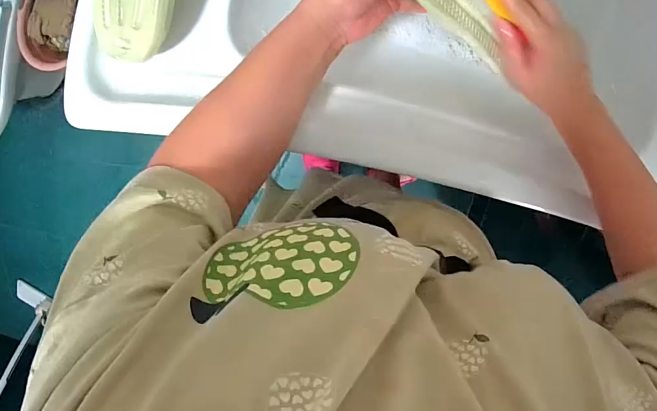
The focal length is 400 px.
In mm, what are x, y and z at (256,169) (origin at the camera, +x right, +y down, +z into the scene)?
(-56, -29, 311)

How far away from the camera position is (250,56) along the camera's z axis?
0.996ft

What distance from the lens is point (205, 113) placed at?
290mm

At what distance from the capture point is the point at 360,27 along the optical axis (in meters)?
0.319

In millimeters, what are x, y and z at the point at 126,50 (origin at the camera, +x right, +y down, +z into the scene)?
(-189, -148, 321)

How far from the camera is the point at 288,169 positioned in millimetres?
1318

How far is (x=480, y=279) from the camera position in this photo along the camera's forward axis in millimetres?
246

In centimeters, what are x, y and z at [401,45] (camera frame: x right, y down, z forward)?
(7.8, -18.7, 43.7)

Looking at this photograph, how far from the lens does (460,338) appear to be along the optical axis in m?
0.203

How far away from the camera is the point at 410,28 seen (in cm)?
43.6

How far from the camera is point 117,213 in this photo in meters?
0.241

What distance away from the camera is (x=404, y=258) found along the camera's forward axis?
21.4 cm
